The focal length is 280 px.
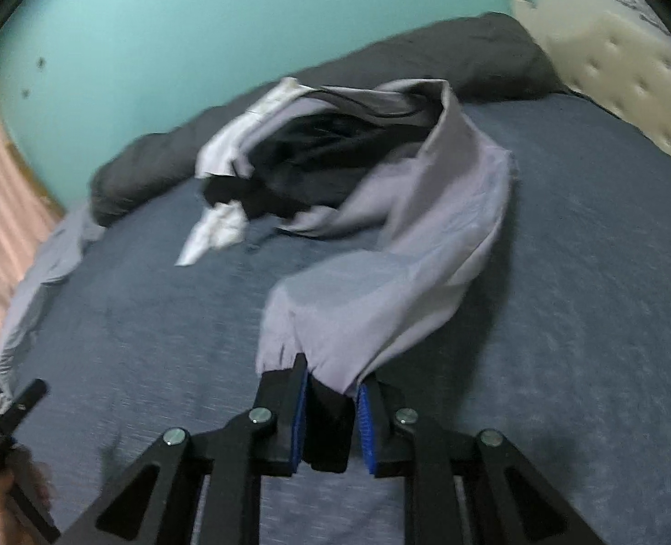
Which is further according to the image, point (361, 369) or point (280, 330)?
point (280, 330)

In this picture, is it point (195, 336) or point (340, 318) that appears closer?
point (340, 318)

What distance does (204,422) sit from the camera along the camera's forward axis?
25.9 centimetres

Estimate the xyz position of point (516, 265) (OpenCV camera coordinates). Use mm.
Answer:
(209, -12, 276)

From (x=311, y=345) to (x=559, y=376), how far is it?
0.764 feet

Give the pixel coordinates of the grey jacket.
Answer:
[406,251]

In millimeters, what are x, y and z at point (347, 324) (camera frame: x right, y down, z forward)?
(4, 20, 106)

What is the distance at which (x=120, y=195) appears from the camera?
833mm

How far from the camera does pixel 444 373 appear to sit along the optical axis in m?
0.228

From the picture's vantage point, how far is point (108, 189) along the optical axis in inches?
32.63

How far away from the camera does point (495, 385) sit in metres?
0.204

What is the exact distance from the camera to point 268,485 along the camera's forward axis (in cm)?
19.3

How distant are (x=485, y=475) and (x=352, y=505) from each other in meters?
0.174

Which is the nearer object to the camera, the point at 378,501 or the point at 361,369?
the point at 361,369

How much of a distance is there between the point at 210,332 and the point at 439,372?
11.63 inches

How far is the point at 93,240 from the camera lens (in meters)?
1.010

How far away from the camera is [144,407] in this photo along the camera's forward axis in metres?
0.297
